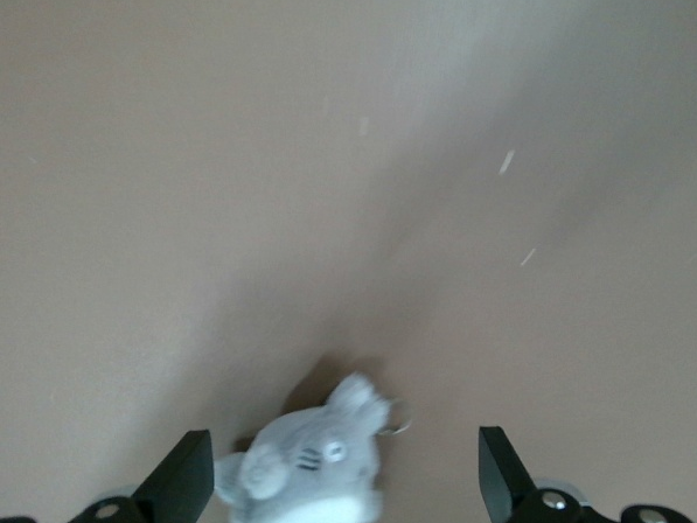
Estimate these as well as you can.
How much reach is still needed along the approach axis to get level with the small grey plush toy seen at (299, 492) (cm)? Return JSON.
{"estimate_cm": 6.5}

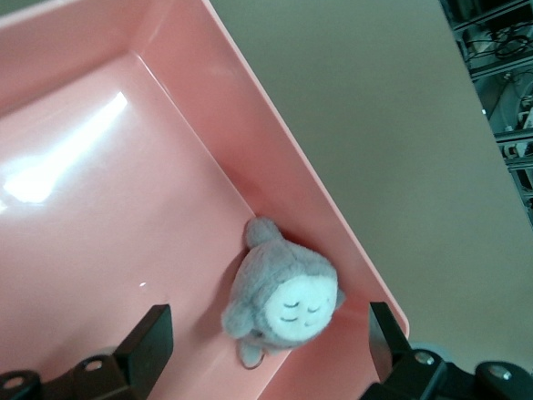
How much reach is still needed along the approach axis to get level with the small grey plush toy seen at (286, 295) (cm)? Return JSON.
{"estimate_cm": 9.2}

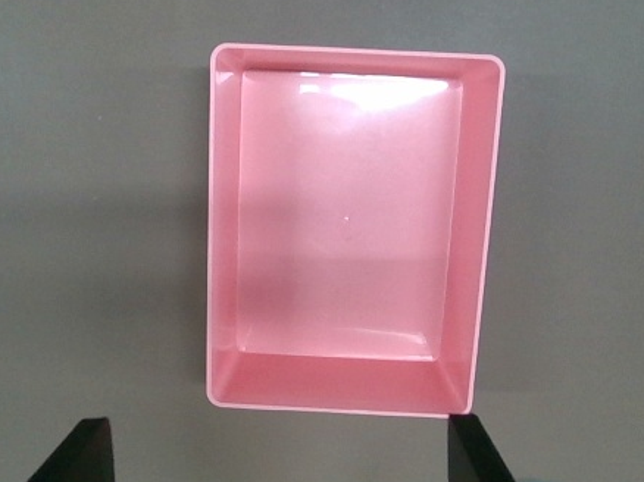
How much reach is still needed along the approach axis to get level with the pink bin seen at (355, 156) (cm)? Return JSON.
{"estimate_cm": 42.1}

